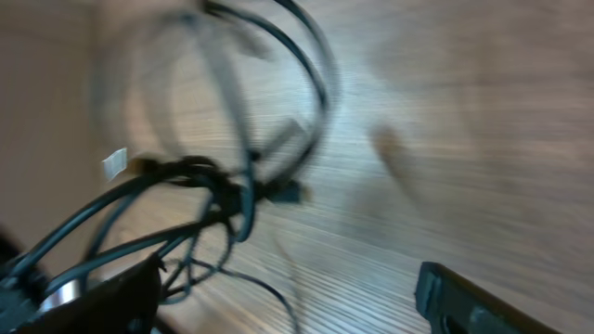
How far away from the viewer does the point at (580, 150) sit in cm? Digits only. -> 17.3
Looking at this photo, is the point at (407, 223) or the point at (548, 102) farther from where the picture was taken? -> point at (407, 223)
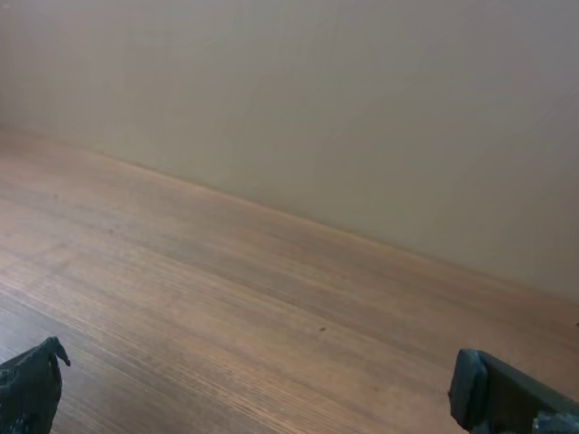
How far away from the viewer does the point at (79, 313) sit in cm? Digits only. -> 37.0
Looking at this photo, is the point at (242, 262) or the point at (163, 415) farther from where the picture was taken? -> point at (242, 262)
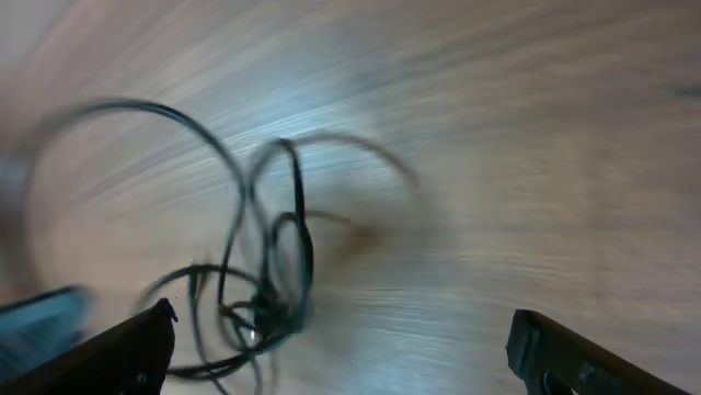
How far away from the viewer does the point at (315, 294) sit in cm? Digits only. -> 30.0
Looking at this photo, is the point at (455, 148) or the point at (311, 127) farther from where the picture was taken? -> point at (311, 127)
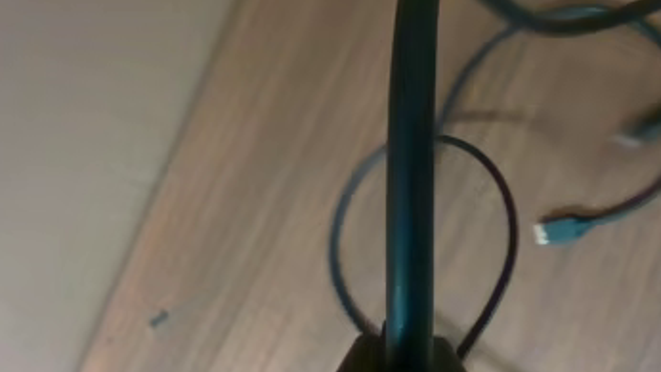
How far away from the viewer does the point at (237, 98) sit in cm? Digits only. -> 52.5
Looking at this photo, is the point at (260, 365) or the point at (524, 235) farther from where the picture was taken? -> point at (260, 365)
